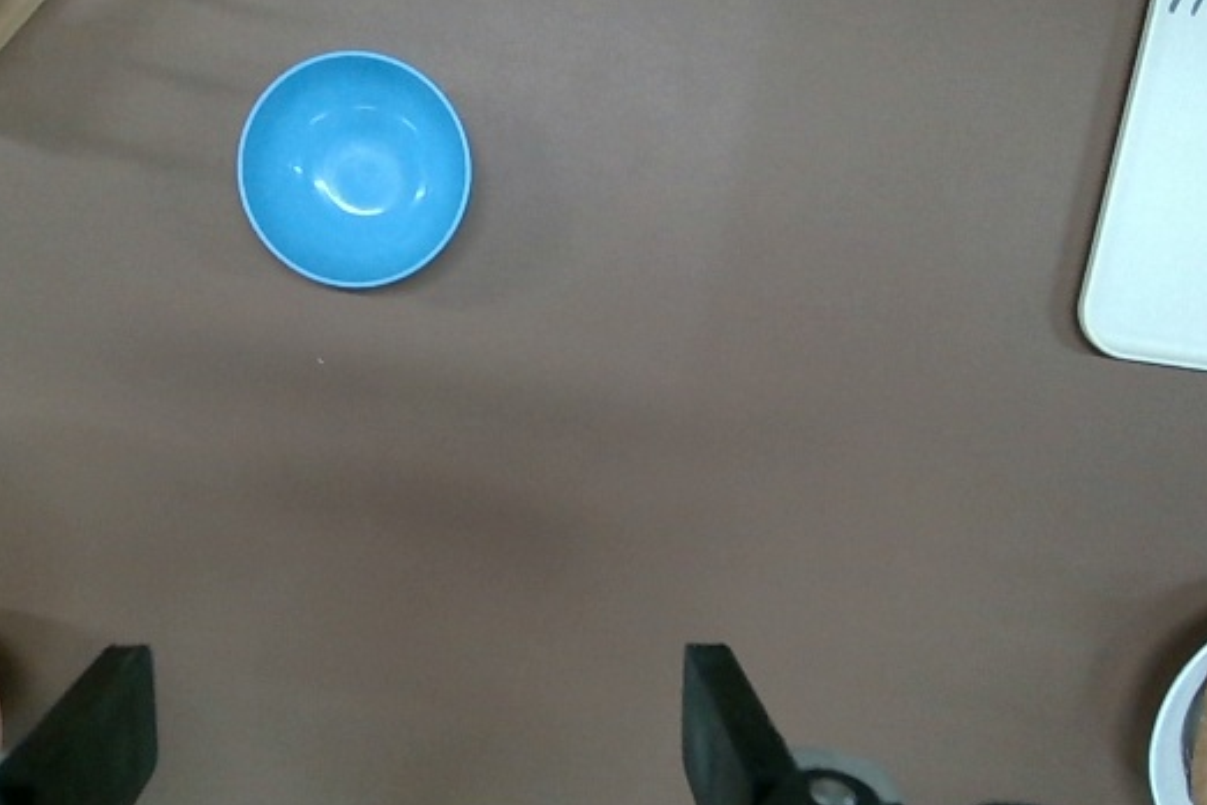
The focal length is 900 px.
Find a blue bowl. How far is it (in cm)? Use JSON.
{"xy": [357, 158], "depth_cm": 55.2}
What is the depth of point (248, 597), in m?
0.60
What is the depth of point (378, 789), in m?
0.62
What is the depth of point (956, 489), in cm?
59.2
